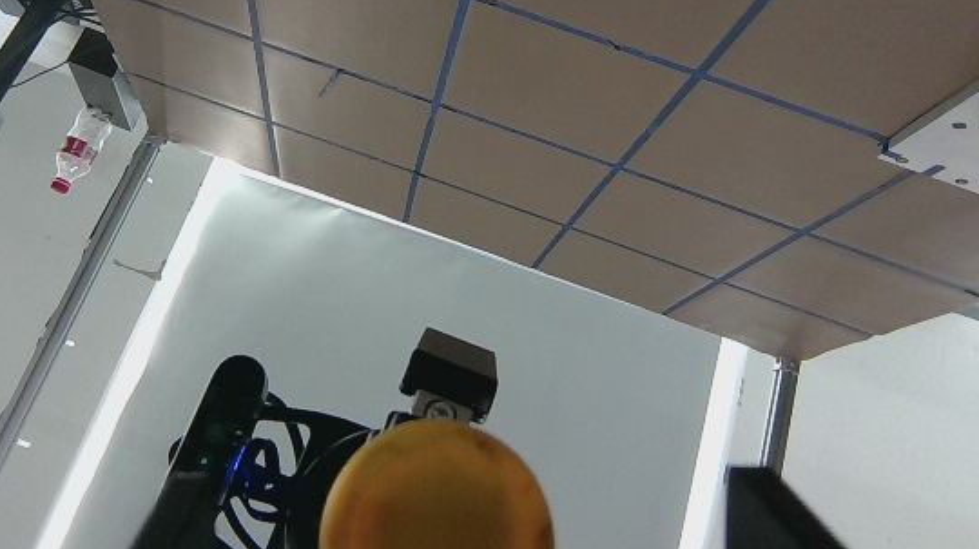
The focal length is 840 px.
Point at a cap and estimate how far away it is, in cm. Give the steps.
Position in the image: (441, 524)
Endpoints: (321, 520), (552, 520)
Apparent span = 552 - 321 = 231 px
Actual span: about 4.4 cm
Depth = focal length * actual span / apparent span = 840 * 4.4 / 231 = 16.0 cm
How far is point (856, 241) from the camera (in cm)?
101.6
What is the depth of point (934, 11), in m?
0.646
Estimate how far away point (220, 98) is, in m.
1.272
